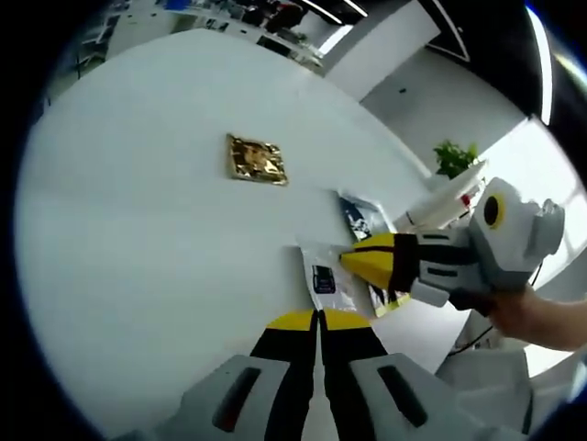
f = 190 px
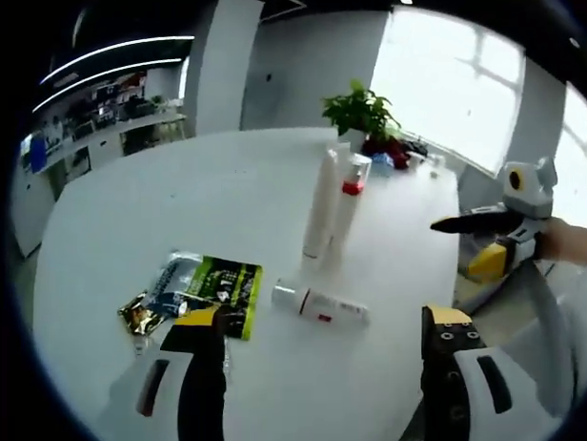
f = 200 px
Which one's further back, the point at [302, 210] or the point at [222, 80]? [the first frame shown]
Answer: My answer is the point at [222, 80].
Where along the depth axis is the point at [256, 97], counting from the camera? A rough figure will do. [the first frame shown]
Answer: Close to 253 mm.
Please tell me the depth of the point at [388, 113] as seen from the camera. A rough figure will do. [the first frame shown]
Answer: Estimated at 2542 mm.
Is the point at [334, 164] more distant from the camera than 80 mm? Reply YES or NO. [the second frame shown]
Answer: YES
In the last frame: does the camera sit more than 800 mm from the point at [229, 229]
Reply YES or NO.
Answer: NO
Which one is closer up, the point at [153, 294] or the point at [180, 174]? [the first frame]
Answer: The point at [153, 294] is closer to the camera.
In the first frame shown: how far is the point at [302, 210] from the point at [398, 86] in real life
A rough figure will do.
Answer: 3451 mm or so.
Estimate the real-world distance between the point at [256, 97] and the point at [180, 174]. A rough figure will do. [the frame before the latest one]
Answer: Roughly 217 mm in a straight line.
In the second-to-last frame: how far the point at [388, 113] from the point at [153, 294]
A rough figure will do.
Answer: That's roughly 3331 mm.
